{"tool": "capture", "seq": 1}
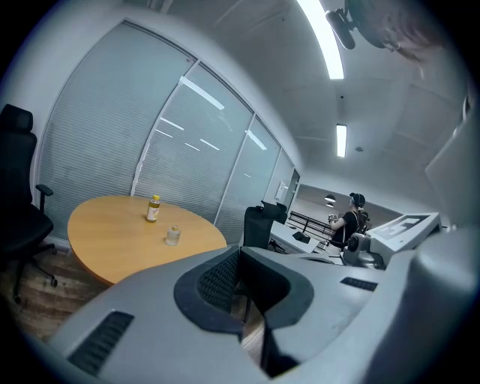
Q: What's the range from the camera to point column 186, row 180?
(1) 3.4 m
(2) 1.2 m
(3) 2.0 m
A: 2
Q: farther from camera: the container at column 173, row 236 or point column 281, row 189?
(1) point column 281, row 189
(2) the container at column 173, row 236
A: 1
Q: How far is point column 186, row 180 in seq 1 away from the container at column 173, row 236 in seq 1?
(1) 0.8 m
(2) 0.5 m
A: 1
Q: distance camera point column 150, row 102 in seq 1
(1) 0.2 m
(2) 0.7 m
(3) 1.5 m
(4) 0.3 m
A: 2
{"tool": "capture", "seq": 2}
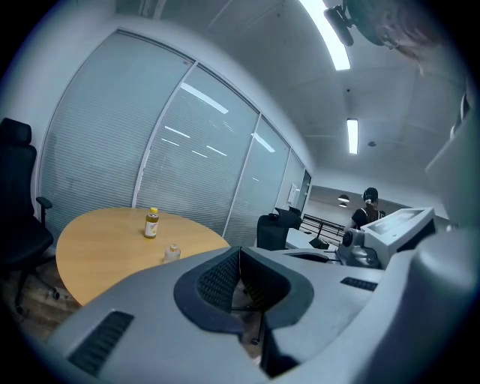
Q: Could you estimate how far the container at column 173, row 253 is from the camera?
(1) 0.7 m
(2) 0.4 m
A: 2
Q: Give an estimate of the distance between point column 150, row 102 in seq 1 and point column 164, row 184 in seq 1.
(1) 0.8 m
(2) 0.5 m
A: 1
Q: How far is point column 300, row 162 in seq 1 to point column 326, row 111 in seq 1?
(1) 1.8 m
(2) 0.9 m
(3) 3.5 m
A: 1
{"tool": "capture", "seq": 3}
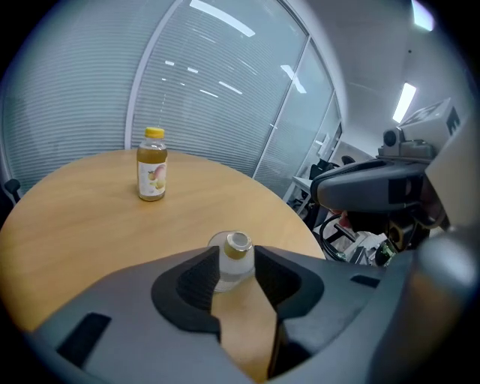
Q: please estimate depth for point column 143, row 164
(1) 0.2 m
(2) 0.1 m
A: 1
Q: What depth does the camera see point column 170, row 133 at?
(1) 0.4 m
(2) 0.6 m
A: 2
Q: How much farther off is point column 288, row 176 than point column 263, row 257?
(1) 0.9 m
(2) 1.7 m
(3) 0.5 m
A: 2
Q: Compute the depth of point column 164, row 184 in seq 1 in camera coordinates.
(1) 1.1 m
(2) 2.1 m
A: 1
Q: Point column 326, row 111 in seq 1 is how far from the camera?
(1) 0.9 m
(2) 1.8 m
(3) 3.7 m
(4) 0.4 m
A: 2
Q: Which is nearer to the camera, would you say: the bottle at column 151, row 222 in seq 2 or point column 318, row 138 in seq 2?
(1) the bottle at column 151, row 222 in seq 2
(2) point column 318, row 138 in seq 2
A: 1
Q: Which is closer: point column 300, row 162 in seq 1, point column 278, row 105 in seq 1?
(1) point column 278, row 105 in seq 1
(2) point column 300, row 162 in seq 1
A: 1
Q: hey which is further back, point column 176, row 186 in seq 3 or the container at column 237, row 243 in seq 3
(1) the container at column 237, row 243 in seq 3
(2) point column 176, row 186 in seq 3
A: 2
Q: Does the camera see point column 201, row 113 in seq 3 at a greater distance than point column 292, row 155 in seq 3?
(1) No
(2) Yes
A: 1
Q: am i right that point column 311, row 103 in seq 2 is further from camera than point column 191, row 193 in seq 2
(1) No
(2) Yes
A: 2
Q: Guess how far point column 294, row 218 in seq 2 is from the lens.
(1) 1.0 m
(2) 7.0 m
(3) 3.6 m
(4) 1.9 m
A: 1
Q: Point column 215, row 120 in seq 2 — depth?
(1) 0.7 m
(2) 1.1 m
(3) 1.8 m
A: 2
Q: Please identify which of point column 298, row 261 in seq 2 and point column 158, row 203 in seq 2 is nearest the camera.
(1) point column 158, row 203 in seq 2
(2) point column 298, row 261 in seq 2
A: 2
